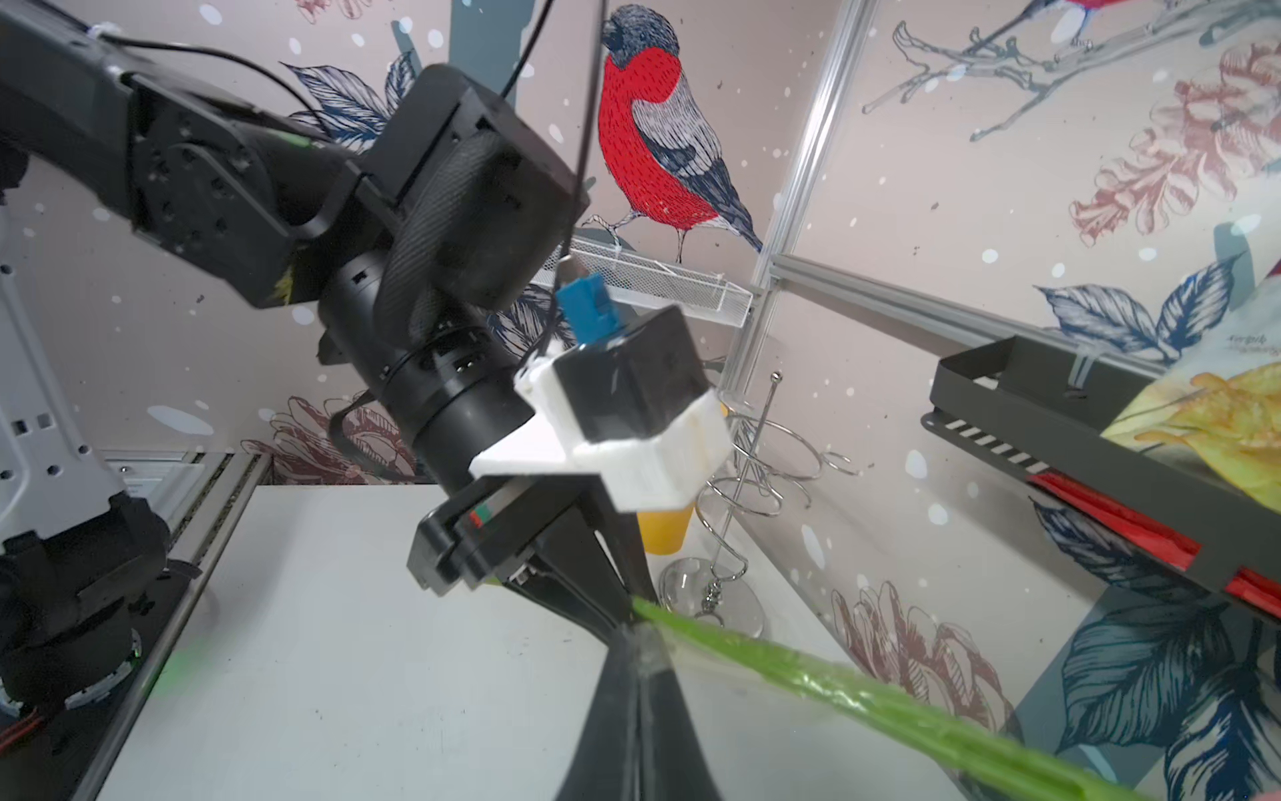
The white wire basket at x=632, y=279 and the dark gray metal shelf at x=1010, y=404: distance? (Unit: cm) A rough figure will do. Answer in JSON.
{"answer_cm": 48}
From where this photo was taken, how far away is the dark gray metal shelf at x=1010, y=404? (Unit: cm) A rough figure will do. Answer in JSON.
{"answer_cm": 35}
